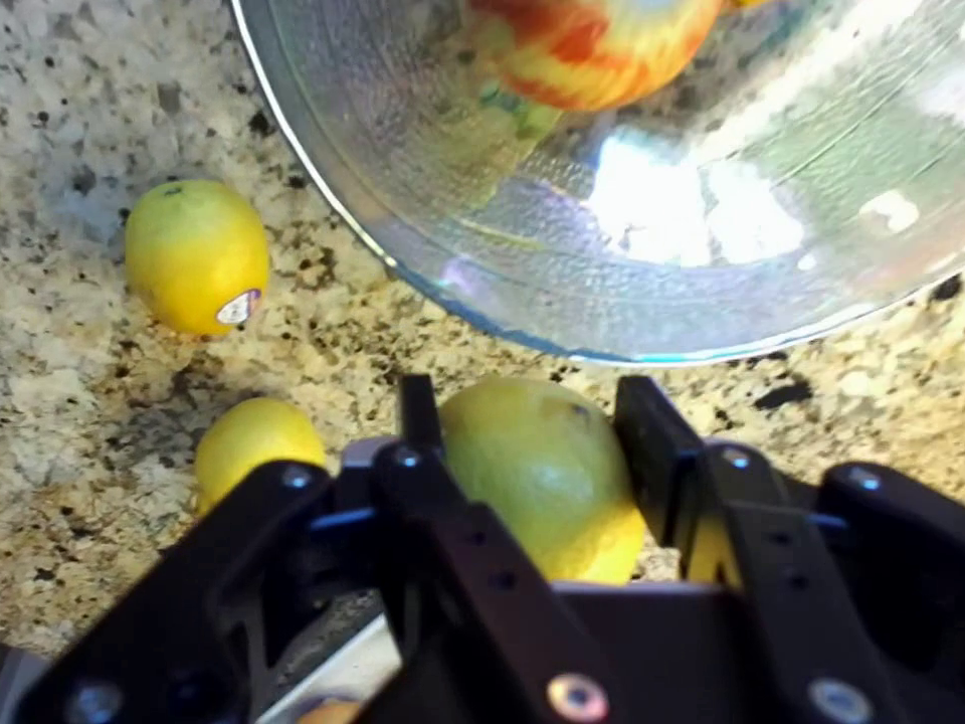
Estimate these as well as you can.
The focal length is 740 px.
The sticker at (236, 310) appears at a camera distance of 0.30m.
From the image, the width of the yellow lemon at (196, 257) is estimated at 0.05m.
